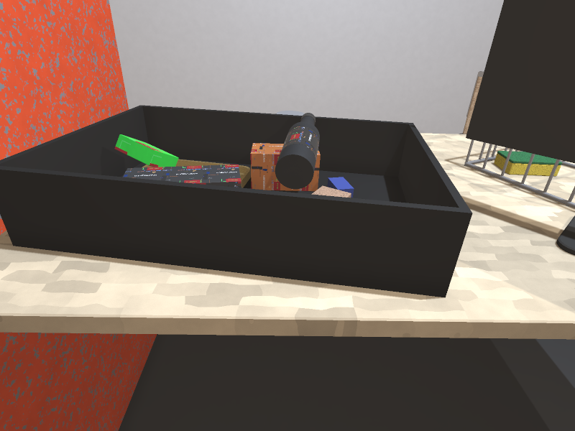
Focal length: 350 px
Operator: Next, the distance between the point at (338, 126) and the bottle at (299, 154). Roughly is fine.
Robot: About 25 cm.
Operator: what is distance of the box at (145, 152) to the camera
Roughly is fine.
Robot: That's 62 cm.
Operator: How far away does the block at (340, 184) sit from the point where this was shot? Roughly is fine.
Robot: Its depth is about 68 cm.
